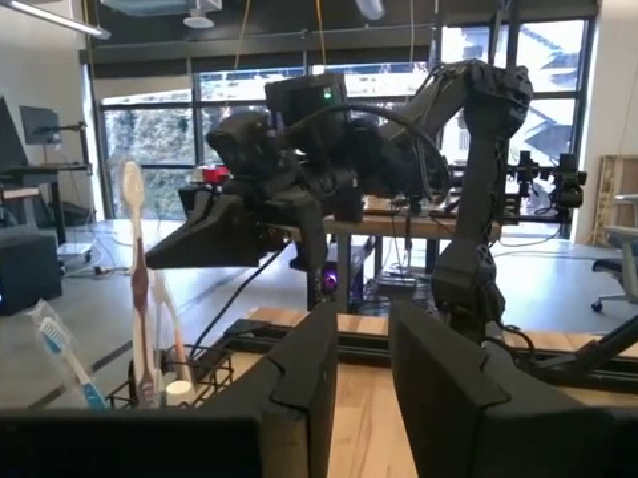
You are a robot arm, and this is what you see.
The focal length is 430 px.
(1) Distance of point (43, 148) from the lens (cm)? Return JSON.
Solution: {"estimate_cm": 390.4}
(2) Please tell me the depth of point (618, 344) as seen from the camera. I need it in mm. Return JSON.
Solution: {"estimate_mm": 539}
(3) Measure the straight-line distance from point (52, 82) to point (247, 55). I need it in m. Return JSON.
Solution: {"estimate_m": 2.232}
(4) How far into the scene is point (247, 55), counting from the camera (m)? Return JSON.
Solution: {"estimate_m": 4.694}
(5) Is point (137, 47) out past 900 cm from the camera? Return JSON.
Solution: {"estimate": false}
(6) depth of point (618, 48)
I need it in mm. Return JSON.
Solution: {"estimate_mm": 3629}
